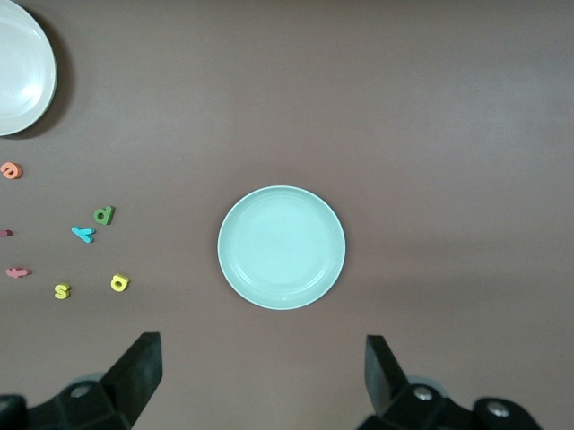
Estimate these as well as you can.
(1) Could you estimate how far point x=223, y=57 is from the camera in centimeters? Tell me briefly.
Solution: About 52.4 centimeters from the camera.
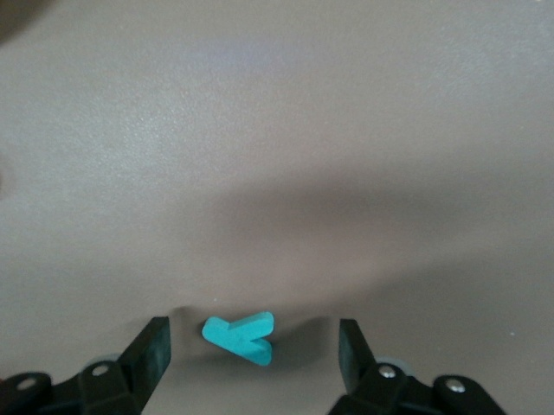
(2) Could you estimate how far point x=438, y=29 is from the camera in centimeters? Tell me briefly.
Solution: About 14.7 centimeters from the camera.
